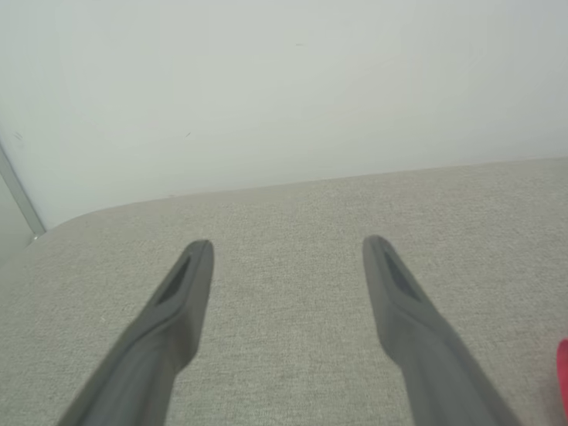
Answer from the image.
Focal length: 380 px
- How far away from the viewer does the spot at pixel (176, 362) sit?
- It's about 82 mm away.
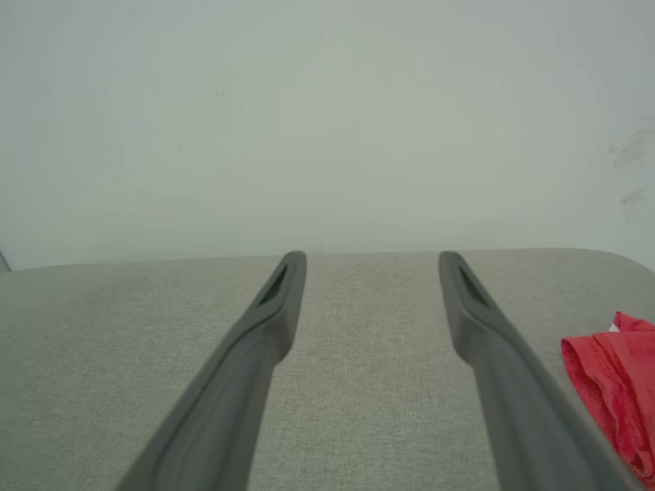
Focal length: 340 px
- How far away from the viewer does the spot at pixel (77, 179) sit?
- It's about 758 mm away.
